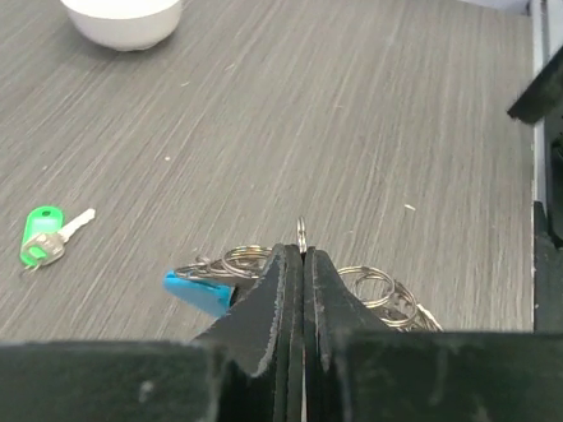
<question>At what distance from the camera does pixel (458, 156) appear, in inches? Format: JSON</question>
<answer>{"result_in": 16.5}</answer>
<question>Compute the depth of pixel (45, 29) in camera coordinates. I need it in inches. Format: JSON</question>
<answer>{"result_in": 19.8}</answer>
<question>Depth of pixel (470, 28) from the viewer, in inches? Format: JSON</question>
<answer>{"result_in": 21.8}</answer>
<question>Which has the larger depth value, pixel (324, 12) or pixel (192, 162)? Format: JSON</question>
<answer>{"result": "pixel (324, 12)"}</answer>
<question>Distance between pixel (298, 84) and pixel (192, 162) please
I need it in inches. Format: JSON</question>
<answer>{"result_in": 5.4}</answer>
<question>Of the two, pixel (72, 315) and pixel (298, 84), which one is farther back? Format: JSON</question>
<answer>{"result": "pixel (298, 84)"}</answer>
